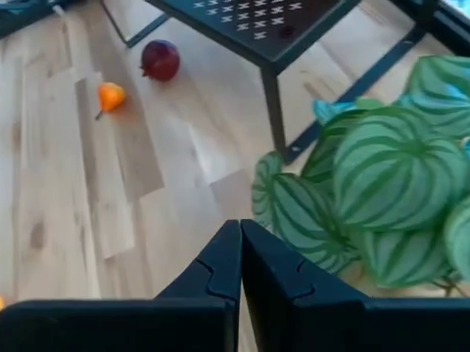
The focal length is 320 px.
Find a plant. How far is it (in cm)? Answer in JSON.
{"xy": [380, 206], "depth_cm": 14.9}
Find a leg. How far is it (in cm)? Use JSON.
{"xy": [269, 77], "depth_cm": 20.4}
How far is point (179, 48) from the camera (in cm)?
43.4
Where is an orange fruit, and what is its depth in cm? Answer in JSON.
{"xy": [111, 91], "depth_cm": 39.1}
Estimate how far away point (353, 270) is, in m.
0.178
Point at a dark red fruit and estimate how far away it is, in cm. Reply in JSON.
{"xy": [161, 54], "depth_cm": 38.2}
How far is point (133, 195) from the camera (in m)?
0.339
